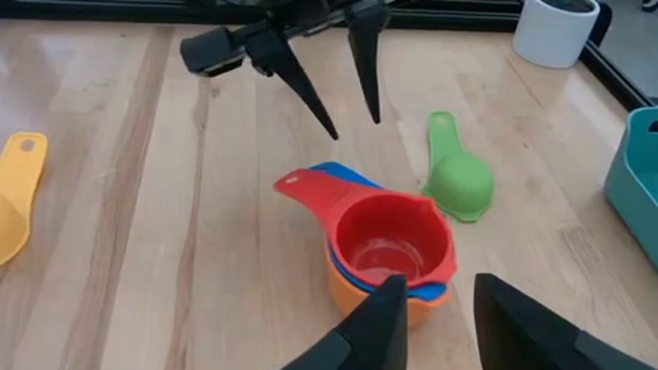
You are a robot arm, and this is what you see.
**Still short of the orange cup located at (347, 295) after the jaws advance 0.09 meters straight ahead? (Y/N)**
Y

**Still short of the small red plastic measuring cup located at (386, 229) after the jaws advance 0.1 meters straight ahead? (Y/N)**
Y

**To center the gripper on the small red plastic measuring cup located at (386, 229), go left or right? Use a full sentence.**
In the photo, the small red plastic measuring cup located at (386, 229) is found to the left of the gripper.

**Please give the horizontal and the vertical move that line up the jaws with the orange cup located at (347, 295). Use a full sentence.**
Aligning the claw with the orange cup located at (347, 295) in the tool frame takes 0.041 meters to the left and 0.086 meters down.

